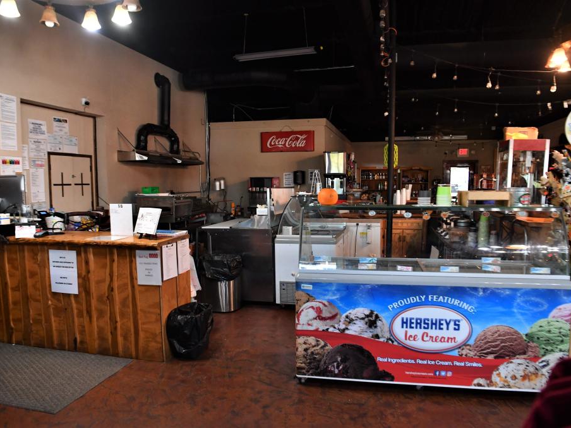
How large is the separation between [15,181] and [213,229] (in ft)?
7.05

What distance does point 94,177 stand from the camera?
5924 millimetres

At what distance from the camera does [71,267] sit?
3388 mm

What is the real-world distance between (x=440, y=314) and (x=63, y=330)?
3304 millimetres

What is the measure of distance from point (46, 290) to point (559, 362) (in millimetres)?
4002

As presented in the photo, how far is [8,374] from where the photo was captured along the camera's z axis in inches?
121

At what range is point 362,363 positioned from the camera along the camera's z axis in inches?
109

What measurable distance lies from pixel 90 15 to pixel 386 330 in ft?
13.7

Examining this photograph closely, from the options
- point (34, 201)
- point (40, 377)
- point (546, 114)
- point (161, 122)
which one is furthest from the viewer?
point (546, 114)

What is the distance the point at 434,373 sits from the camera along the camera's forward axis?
2.67m

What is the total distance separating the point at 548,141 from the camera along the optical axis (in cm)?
627

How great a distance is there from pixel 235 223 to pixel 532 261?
11.7 feet

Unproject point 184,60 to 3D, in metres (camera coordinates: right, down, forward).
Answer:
(-2.07, -3.17, 7.68)

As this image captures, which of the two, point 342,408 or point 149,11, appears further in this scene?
point 149,11

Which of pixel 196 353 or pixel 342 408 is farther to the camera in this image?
pixel 196 353

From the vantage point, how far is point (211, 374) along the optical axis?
305 centimetres

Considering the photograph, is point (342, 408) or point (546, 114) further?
point (546, 114)

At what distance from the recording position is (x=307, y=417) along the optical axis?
248cm

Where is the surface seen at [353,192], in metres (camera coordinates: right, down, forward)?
(1.66, -0.53, 9.04)

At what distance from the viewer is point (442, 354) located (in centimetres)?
264

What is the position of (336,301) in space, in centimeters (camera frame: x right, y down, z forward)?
(39, 65, 277)

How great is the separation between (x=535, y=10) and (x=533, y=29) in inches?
27.4

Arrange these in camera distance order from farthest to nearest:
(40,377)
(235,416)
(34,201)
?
1. (34,201)
2. (40,377)
3. (235,416)
